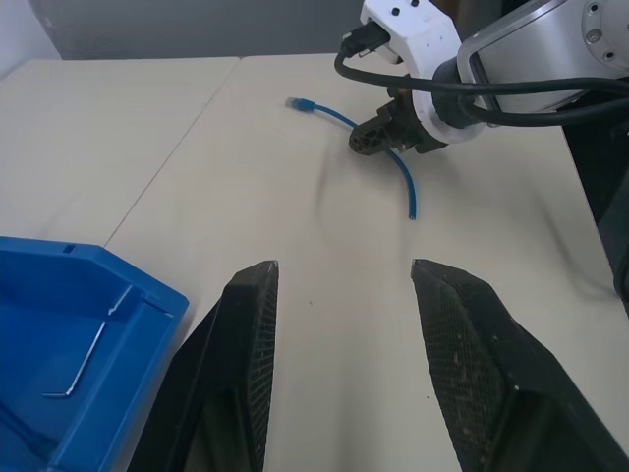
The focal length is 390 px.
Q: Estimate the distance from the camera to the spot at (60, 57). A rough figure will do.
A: 29 in
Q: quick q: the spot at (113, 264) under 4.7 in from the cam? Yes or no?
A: no
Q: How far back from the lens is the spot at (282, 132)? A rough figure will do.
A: 17 in
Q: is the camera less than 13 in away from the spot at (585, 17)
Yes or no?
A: yes
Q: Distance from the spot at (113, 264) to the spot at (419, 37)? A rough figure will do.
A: 9 in
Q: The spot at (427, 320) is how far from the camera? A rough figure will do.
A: 4 in
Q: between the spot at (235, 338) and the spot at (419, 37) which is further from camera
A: the spot at (419, 37)
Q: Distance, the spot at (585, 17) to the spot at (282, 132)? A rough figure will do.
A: 11 in
